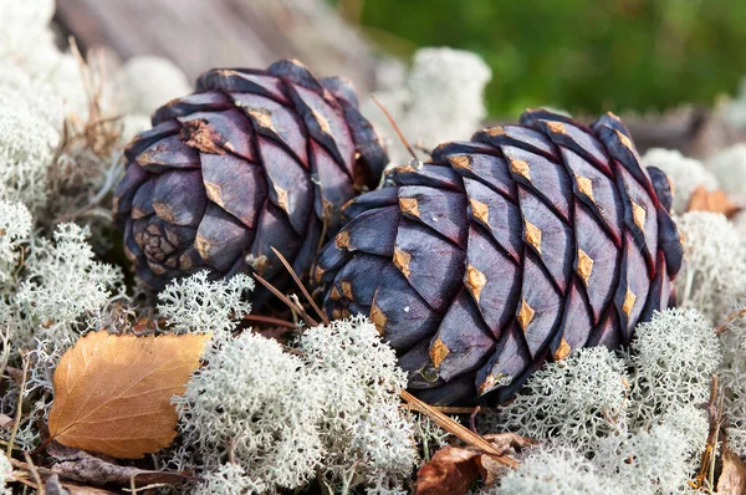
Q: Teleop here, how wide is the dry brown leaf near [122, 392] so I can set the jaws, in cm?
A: about 2.4cm
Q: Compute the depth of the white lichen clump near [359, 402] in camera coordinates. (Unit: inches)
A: about 8.0in
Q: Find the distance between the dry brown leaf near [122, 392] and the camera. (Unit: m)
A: about 0.201m
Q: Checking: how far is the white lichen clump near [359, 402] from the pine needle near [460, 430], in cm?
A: about 1.9cm
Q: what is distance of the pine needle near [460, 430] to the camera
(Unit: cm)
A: about 20.4cm
